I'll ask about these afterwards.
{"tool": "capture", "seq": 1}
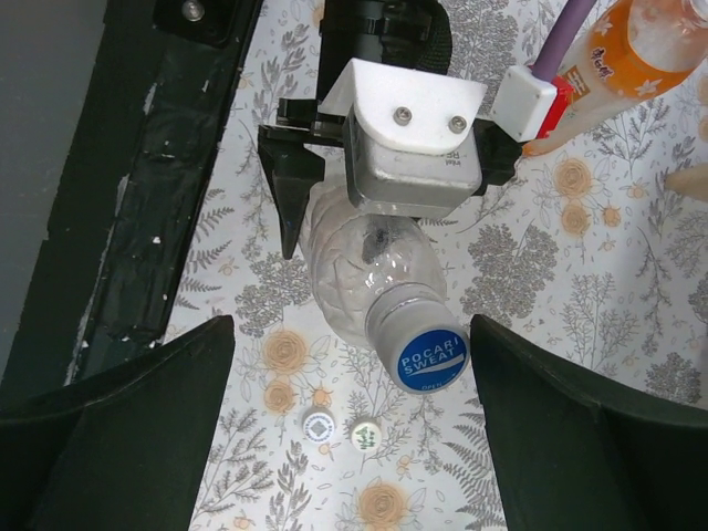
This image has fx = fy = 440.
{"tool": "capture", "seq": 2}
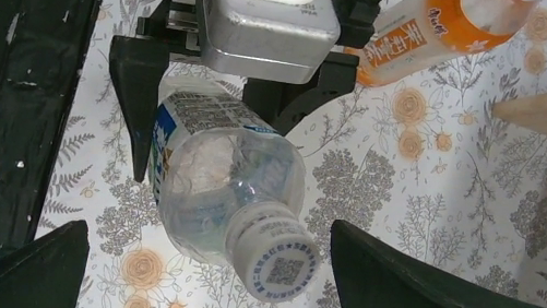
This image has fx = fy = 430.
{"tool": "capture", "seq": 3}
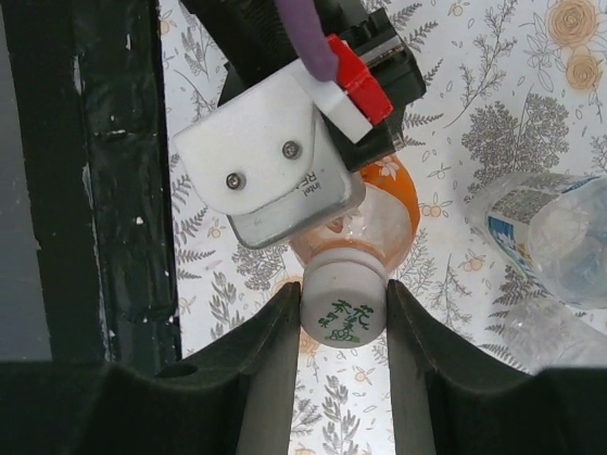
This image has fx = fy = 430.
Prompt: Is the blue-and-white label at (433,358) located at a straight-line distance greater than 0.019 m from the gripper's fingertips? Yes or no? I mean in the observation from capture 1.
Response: Yes.

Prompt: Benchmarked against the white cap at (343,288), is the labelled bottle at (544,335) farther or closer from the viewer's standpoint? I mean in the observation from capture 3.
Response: Farther.

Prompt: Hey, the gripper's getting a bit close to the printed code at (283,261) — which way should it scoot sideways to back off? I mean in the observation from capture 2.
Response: Left.

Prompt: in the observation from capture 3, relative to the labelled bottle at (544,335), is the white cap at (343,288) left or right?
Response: Left.

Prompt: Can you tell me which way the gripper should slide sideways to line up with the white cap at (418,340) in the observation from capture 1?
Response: Right.

